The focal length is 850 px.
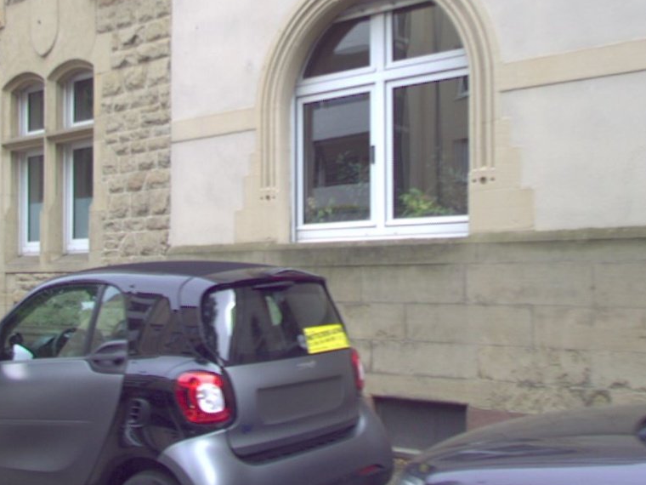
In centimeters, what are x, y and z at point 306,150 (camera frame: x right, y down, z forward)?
(-17, -81, 770)

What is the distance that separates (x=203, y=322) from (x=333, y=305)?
107 cm

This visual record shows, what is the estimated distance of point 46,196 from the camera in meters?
10.4

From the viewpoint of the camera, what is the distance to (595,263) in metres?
5.85

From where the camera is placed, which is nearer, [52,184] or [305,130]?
[305,130]

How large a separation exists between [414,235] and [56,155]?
189 inches

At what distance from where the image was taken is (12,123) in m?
10.00

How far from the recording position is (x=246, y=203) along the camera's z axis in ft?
25.2

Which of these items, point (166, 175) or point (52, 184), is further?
point (52, 184)

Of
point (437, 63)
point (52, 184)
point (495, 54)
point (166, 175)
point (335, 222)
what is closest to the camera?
point (495, 54)

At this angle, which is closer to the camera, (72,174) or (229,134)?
(229,134)

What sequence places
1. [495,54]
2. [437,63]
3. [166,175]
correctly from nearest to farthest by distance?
[495,54]
[437,63]
[166,175]

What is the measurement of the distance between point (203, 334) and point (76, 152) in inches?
252

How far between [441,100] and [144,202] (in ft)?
18.0

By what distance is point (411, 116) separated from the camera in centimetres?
1156

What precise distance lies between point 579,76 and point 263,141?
9.05 ft

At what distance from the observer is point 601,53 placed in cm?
589

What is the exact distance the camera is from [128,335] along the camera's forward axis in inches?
158

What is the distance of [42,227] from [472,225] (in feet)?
18.6

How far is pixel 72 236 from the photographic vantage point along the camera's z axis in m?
9.49

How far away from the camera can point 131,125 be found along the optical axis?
853 cm

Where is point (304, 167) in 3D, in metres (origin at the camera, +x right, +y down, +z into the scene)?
(-0.18, -0.65, 7.65)

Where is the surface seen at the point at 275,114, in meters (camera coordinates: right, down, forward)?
(-0.43, -1.10, 7.53)
